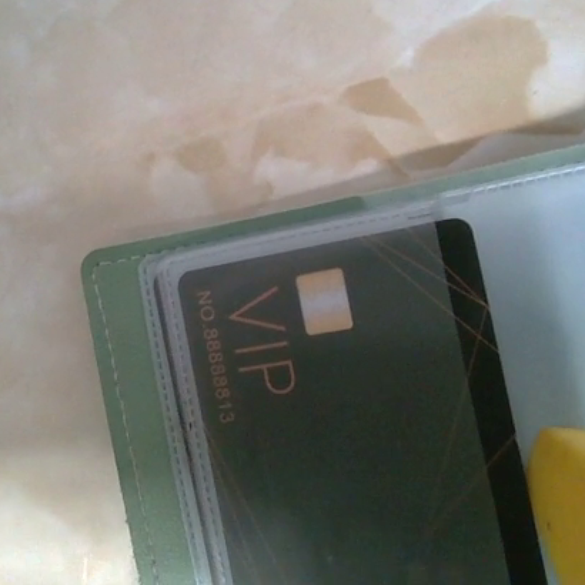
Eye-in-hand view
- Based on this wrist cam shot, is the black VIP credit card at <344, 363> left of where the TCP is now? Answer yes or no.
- No
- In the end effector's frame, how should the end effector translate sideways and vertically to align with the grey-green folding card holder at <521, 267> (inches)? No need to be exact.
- 2in right / 1in up
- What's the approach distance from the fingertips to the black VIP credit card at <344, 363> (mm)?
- Around 11mm
